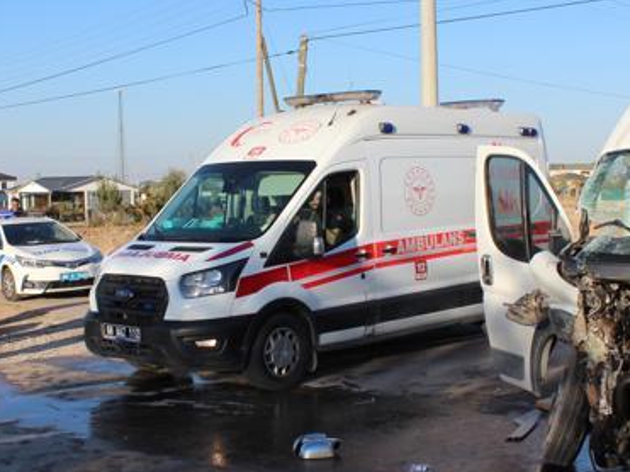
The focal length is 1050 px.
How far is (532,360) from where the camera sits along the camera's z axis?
307 inches

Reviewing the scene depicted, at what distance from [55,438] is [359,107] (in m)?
4.61

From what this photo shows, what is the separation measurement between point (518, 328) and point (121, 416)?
3336 millimetres

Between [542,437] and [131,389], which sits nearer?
[542,437]

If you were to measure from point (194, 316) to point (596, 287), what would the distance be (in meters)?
4.30

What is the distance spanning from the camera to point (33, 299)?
1956cm

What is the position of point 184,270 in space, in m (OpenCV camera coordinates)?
(-1.15, 0.31, 9.27)

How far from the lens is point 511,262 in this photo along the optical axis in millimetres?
8385

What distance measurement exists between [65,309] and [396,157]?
27.3 ft

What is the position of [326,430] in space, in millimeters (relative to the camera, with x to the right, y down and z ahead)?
(91, 1487, 8001)

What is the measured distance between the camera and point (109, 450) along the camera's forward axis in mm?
7495

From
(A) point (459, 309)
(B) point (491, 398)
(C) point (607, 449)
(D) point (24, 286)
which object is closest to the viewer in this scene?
(C) point (607, 449)

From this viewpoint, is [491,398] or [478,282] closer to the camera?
[491,398]

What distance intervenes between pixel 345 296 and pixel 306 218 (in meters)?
0.88

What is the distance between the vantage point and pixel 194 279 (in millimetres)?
9277

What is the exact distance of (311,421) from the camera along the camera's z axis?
8305 mm

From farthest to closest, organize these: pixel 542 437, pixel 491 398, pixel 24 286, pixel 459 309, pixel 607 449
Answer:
pixel 24 286 > pixel 459 309 > pixel 491 398 > pixel 542 437 > pixel 607 449

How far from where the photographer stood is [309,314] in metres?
9.89

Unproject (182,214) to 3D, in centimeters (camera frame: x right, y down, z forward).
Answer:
(-133, -21, 1056)

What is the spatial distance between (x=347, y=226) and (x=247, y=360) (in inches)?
70.4

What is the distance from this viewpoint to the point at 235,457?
23.7 ft

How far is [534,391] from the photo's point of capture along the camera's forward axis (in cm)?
784

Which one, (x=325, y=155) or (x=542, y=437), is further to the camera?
(x=325, y=155)
